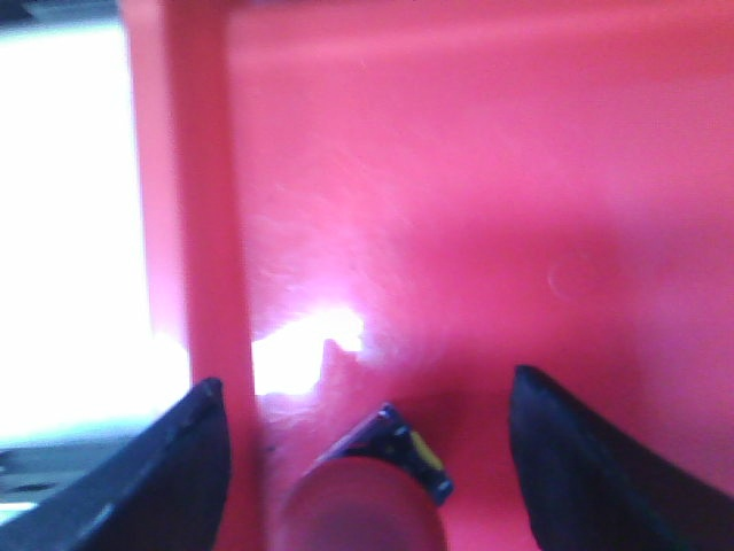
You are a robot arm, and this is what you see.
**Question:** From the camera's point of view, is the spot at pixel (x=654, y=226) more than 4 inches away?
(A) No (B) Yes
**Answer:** B

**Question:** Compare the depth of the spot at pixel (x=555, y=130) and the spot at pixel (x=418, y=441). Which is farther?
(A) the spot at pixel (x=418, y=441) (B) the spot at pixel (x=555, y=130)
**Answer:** B

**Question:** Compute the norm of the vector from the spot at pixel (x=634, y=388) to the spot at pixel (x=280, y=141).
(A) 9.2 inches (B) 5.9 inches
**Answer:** B

